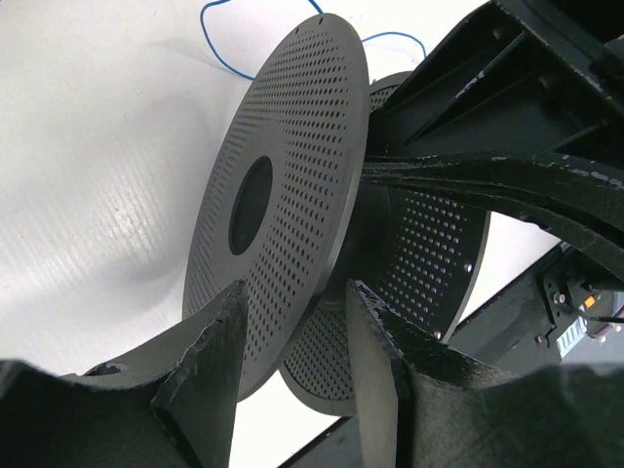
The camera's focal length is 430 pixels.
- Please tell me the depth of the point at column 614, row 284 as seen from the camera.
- about 524 mm
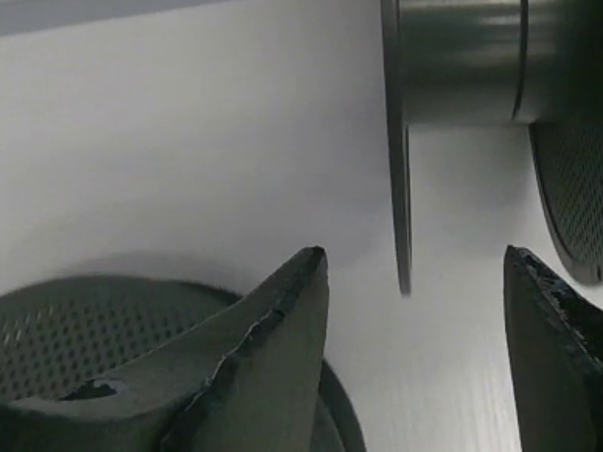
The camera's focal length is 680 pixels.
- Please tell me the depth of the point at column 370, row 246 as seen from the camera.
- about 327 mm
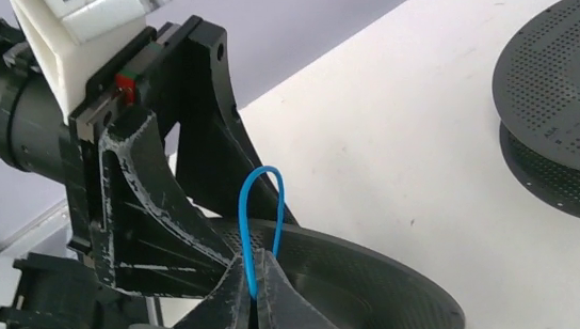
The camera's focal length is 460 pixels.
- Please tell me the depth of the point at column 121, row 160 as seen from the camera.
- about 160 mm
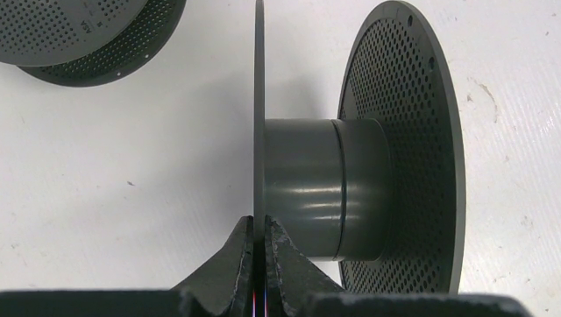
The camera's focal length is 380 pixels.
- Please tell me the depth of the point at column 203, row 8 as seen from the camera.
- about 343 mm
